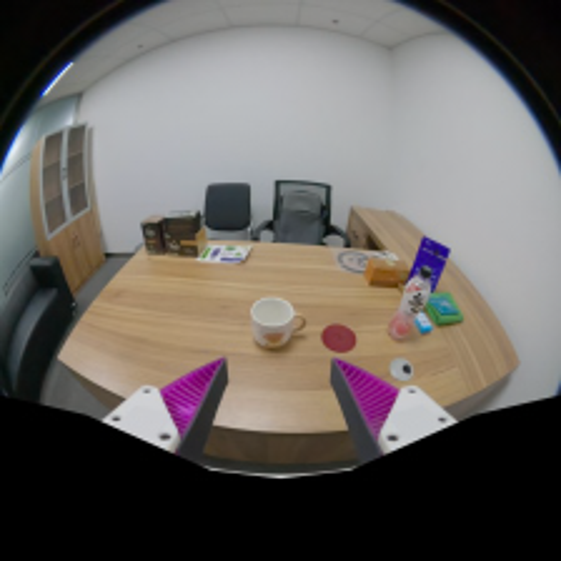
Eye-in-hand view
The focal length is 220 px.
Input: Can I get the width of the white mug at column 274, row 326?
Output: In reality, the white mug at column 274, row 326 is 0.111 m wide.
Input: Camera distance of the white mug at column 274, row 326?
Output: The range from the camera to the white mug at column 274, row 326 is 0.429 m.
